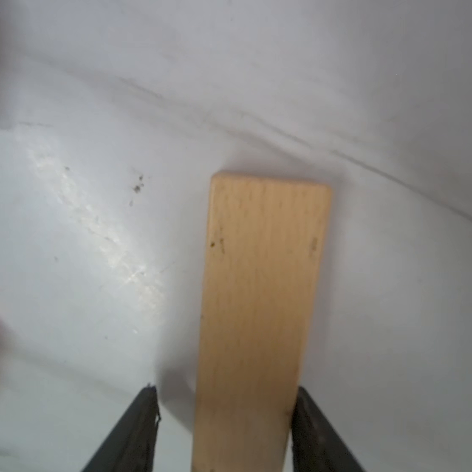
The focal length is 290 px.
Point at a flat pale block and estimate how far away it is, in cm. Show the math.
Position in the image: (258, 309)
Edge pixels: (200, 323), (307, 336)
Apparent span = √((307 - 200)² + (336 - 323)²) = 108 px
Real span ≈ 2.9 cm
Distance from the camera = focal length × real span / apparent span = 290 × 2.9 / 108 = 7.8 cm
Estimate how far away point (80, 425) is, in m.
0.11
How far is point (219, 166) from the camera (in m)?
0.08
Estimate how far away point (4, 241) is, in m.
0.09
